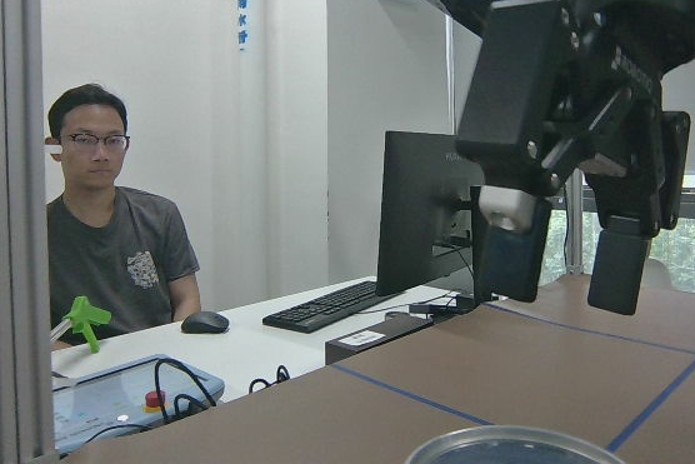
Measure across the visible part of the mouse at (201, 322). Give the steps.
Physical span ≈ 10.0 cm
Endpoints: (183, 322), (229, 322)
Span in the image = 229 − 183 = 46 px
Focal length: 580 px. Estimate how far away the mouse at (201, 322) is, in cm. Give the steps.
Distance from the camera = focal length × physical span / span in the image = 580 × 10.0 / 46 = 126.1 cm
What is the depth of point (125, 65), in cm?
243.9
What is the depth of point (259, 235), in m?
2.63
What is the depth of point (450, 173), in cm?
128.8
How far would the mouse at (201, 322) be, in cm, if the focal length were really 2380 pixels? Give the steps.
Distance from the camera = focal length × physical span / span in the image = 2380 × 10.0 / 46 = 517.4 cm
